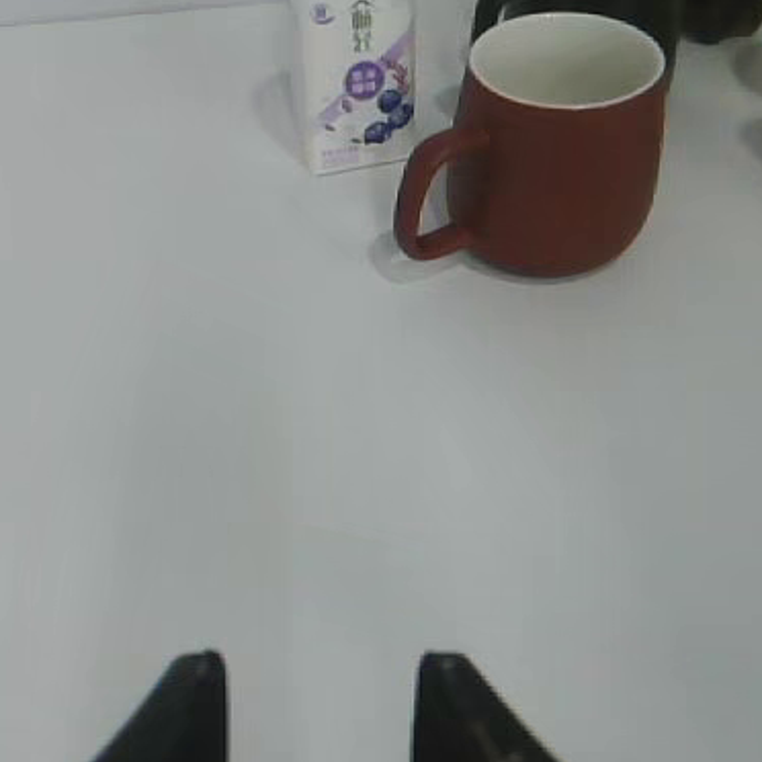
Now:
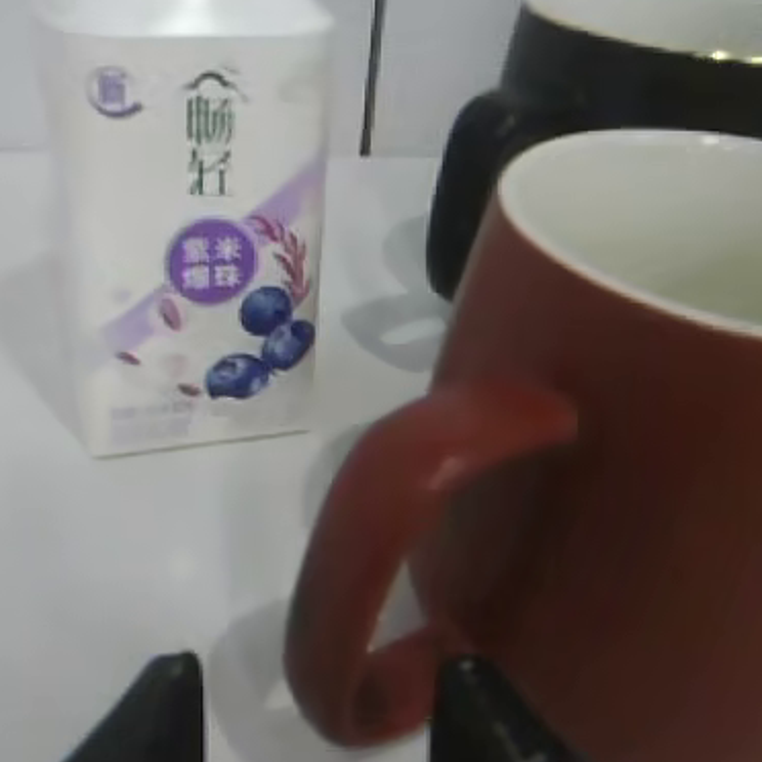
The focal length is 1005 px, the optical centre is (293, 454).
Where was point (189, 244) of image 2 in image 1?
[354, 73]
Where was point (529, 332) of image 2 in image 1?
[474, 107]
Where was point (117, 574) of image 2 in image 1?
[330, 221]
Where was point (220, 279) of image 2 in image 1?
[368, 88]
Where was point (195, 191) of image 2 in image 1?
[356, 50]
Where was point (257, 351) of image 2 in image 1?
[386, 120]
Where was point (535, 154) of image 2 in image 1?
[483, 36]
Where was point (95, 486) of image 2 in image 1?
[317, 188]
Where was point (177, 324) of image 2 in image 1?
[350, 110]
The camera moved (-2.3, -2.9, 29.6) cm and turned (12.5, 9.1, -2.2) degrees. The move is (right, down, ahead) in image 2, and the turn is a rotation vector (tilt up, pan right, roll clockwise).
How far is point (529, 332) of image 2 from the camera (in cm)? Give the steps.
Match in image 1: (474, 107)
Lens distortion: small
Without the rotation = (474, 107) rotated by (-12.5, -9.1, 2.2) degrees = (315, 346)
Shift in x = 315 − 529 = -214 px
Pixels from centre = 315 − 293 = 22 px
Depth = (focal length × move right − pixels from centre × move ahead) ÷ shift = (1005 × (-2.3) − 22 × 29.6) ÷ (-214) = (-2311.5 − 651.2) ÷ (-214) = -2962.7 ÷ (-214) = 13.8 cm
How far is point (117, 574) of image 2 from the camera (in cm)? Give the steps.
Match in image 1: (330, 221)
Lens distortion: small
Without the rotation = (330, 221) rotated by (-12.5, -9.1, 2.2) degrees = (175, 442)
Shift in y = 442 − 574 = -132 px
Pixels from centre = 442 − 454 = -12 px
Depth = (focal length × move down − pixels from centre × move ahead) ÷ shift = (1005 × (-2.9) − (-12) × 29.6) ÷ (-132) = (-2914.5 − (-355.2)) ÷ (-132) = -2559.3 ÷ (-132) = 19.4 cm
